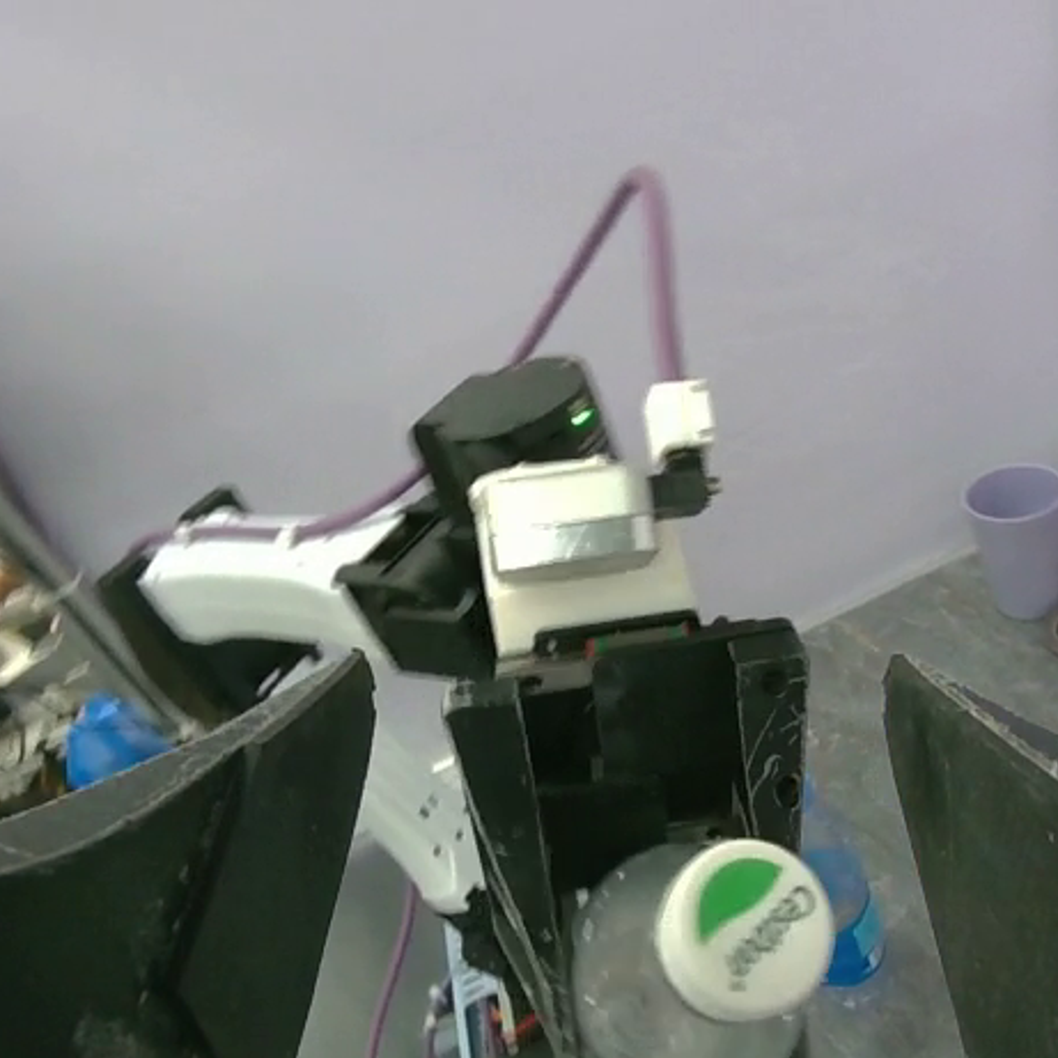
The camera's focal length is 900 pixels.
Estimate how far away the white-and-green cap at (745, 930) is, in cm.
17.3
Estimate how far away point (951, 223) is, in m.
0.839
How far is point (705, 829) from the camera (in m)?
0.297
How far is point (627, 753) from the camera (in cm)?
27.4
